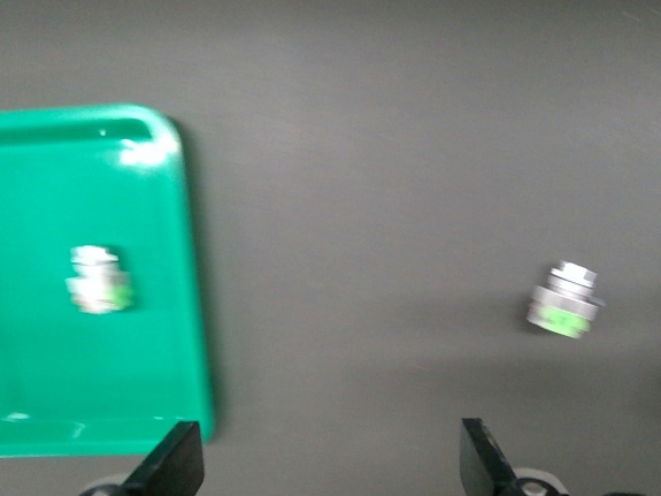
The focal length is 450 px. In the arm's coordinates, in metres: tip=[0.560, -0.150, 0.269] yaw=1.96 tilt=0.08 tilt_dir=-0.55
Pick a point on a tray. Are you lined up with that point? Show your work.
Tray: pixel (93, 382)
Going straight down, the gripper lands at: (368, 307)
Error right in the picture ≈ -0.289 m
Error up in the picture ≈ -0.077 m
Picture right, in the arm's axes = (cos(yaw), sin(yaw)) = (cos(1.96), sin(1.96)) = (-0.379, 0.925)
Picture up, in the arm's axes = (-sin(yaw), cos(yaw)) = (-0.925, -0.379)
Move = error right * picture right + error up * picture up = -0.289 * (-0.379, 0.925) + (-0.077) * (-0.925, -0.379) = (0.181, -0.238) m
Target = tip + move = (0.560, -0.150) + (0.181, -0.238) = (0.741, -0.388) m
Length of the move = sqrt(0.181^2 + (-0.238)^2) = 0.299 m
Lined up (within 0.02 m)? 0.299 >= 0.02, so no
